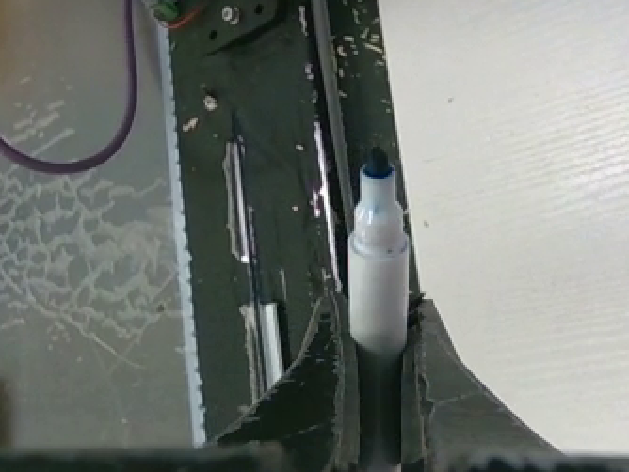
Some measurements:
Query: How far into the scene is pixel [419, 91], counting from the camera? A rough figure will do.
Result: About 356 millimeters.
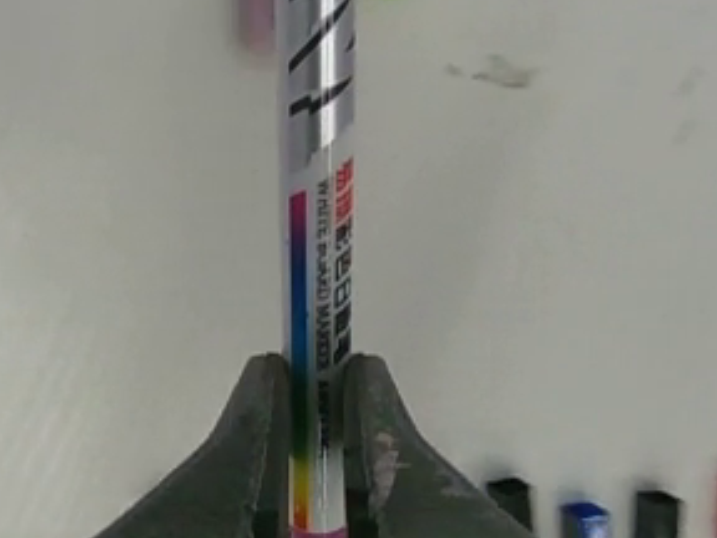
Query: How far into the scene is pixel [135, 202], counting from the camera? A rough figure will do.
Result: About 265 millimeters.
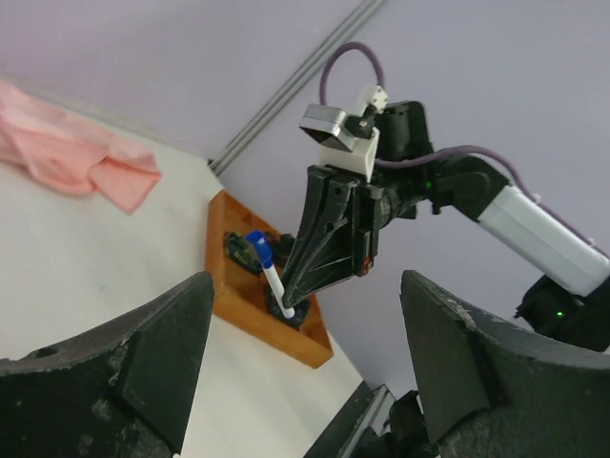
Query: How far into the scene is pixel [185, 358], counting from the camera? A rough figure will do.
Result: About 113 millimeters.
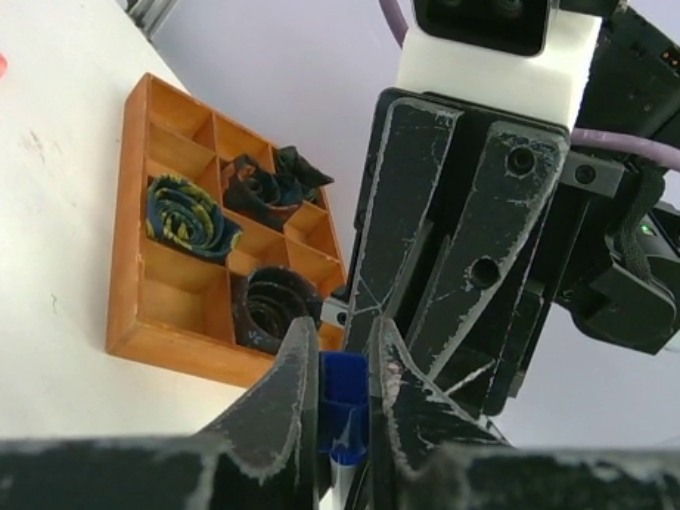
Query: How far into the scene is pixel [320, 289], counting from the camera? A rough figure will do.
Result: About 677 millimeters.
